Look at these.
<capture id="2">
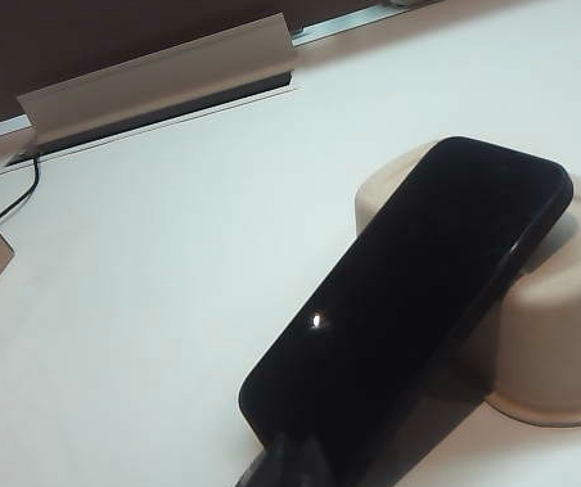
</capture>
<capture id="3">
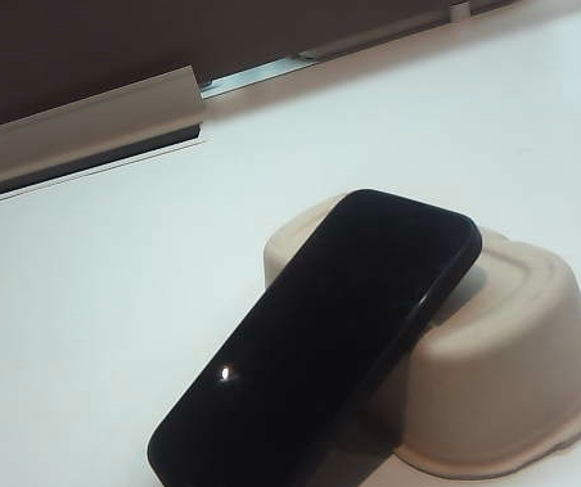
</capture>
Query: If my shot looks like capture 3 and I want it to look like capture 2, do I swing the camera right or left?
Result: left
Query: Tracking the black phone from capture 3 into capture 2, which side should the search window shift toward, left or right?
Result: right
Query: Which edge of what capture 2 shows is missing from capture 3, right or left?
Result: left
